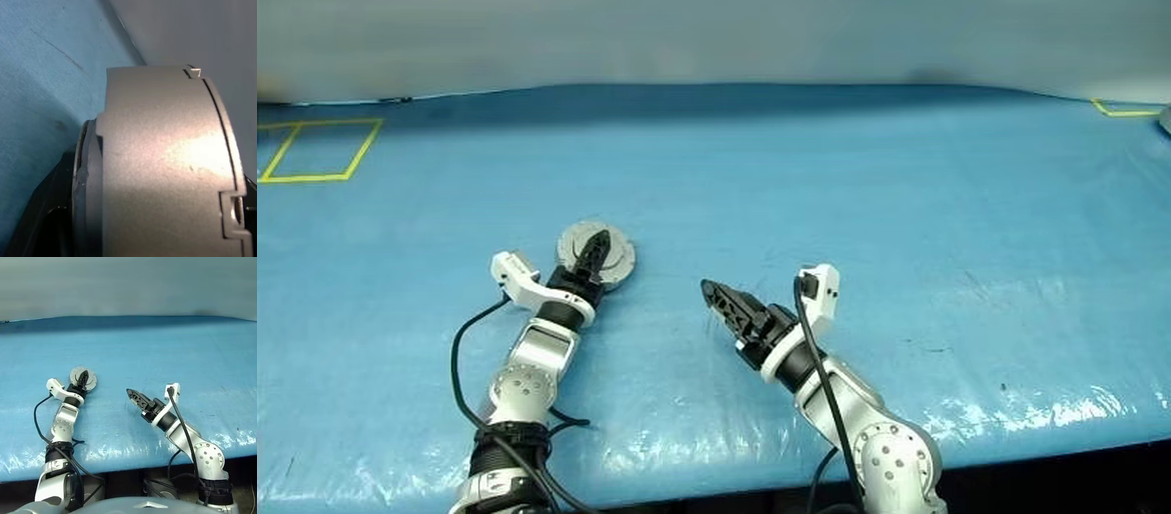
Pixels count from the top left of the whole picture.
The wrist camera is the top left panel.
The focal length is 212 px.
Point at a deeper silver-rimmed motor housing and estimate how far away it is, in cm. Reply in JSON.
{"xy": [165, 177], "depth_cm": 5.7}
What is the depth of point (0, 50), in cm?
10.1
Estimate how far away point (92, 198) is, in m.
0.062
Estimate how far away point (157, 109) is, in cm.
6.5
